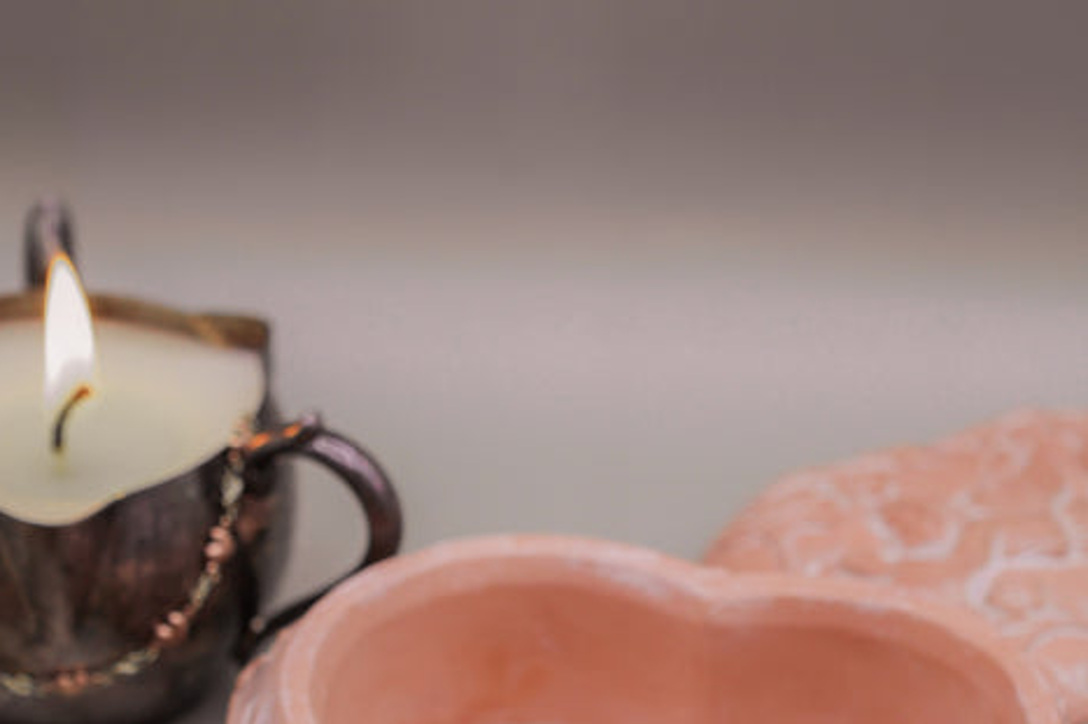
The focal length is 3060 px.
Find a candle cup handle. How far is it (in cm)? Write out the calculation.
Location: (359, 487)
Opposite edges: (248, 657), (341, 434)
Size in the image = √((341 − 248)² + (657 − 434)²) = 242 px
Actual size ≈ 3.3 cm
Distance from the camera = focal length × actual size / size in the image = 3060 × 3.3 / 242 = 41.7 cm
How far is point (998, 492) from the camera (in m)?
0.47
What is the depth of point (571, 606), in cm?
42.2
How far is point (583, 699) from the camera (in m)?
0.43
